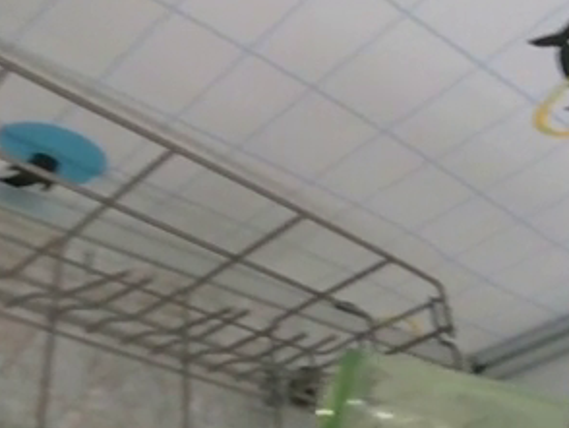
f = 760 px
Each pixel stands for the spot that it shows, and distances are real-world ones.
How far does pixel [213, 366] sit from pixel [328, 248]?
roughly 176 millimetres
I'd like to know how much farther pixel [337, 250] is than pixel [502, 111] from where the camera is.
roughly 134 millimetres
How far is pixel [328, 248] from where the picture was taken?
roughly 722 millimetres
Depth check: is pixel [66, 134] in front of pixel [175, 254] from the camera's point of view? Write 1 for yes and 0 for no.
1
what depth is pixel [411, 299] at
roughly 830 millimetres
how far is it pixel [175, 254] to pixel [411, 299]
roughly 293 millimetres
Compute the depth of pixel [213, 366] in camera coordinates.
roughly 605 millimetres
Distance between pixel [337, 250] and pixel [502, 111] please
roughly 209 millimetres
